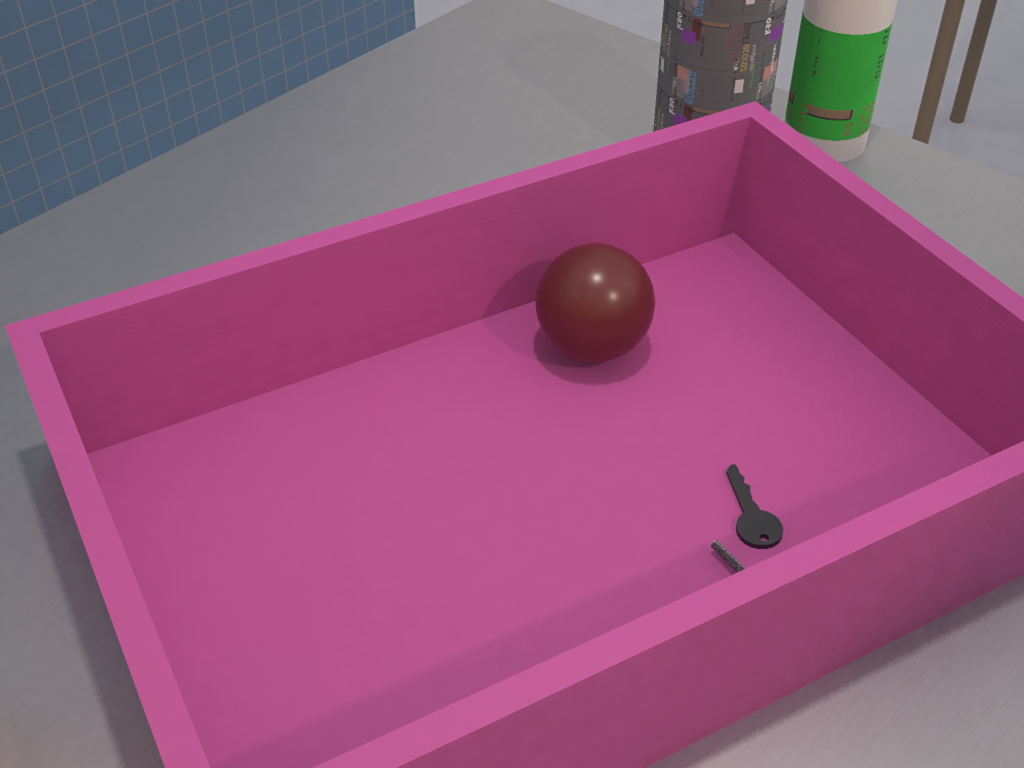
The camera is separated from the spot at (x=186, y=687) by 45.9 centimetres.
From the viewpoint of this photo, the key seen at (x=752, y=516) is 51.7 centimetres away.
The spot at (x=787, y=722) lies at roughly 45.1 centimetres from the camera.
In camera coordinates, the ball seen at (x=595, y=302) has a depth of 55.5 centimetres.
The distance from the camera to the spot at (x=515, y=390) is 58.0 centimetres.
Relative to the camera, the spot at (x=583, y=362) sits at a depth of 59.4 centimetres.
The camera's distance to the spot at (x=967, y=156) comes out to 228.2 centimetres.
